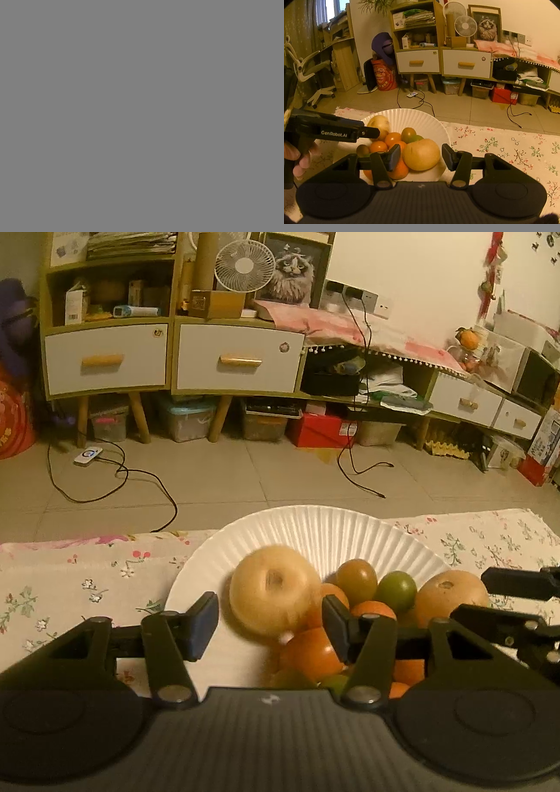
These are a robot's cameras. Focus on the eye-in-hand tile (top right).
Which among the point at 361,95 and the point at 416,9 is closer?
the point at 416,9

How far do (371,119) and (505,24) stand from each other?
1.248m

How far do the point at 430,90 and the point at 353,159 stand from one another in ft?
3.726

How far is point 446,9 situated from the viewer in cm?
80.8

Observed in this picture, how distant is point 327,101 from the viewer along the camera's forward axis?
1.380m

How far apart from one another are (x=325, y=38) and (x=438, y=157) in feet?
8.498

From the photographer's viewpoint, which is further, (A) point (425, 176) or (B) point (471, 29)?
(B) point (471, 29)

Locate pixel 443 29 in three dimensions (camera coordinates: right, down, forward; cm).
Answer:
(17.9, -69.1, 83.0)

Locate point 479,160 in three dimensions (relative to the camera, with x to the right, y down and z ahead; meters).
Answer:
(0.047, 0.035, 0.092)

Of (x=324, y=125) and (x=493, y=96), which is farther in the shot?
(x=493, y=96)

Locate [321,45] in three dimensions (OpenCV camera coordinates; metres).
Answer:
(-1.829, -1.316, 1.542)

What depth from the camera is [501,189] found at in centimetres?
4.3

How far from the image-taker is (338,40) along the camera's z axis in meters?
1.122

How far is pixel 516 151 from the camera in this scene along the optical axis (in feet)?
0.650

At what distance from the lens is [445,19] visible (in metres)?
0.804

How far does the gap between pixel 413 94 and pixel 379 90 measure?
0.458 meters

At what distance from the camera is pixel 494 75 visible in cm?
80.3

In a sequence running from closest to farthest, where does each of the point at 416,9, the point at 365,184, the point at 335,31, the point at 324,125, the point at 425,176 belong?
the point at 365,184, the point at 324,125, the point at 425,176, the point at 416,9, the point at 335,31

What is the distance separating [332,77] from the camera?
62.72 inches

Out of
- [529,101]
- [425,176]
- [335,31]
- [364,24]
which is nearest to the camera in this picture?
[425,176]

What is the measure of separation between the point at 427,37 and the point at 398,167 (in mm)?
1090

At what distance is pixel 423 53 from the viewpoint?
910 millimetres

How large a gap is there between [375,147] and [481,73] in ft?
2.970
